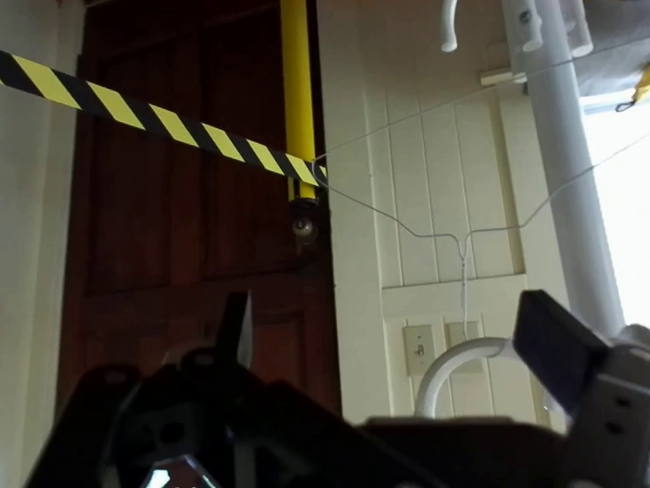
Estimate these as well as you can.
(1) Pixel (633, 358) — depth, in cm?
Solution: roughly 11.8cm
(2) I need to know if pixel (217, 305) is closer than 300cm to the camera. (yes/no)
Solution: yes
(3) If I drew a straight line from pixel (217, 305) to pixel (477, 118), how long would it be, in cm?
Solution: roughly 83.0cm
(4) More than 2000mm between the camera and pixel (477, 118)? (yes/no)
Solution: no
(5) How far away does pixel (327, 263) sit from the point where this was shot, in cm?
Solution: roughly 128.2cm
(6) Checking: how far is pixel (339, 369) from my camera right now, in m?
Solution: roughly 1.207m
